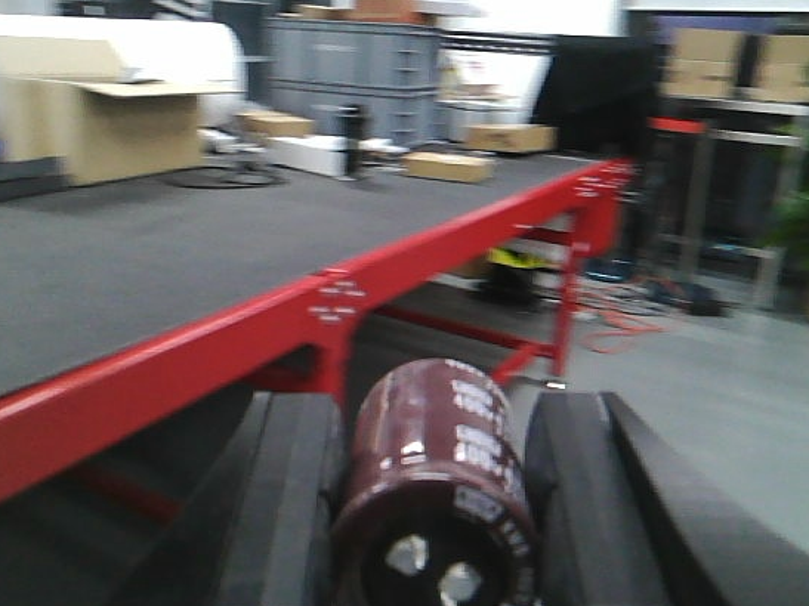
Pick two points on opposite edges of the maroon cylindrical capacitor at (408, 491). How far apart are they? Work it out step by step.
Real size ~ 2.5 cm
Opposite edges: (342, 491), (524, 491)
Apparent size = 524 - 342 = 182 px
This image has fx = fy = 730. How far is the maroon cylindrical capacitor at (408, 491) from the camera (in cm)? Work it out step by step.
Distance = focal length * real size / apparent size = 730 * 2.5 / 182 = 10.0 cm
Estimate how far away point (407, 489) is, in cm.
9.7
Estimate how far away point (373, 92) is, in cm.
287.3
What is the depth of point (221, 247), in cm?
130.2
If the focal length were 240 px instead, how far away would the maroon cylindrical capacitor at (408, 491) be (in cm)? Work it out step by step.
Distance = focal length * real size / apparent size = 240 * 2.5 / 182 = 3.3 cm
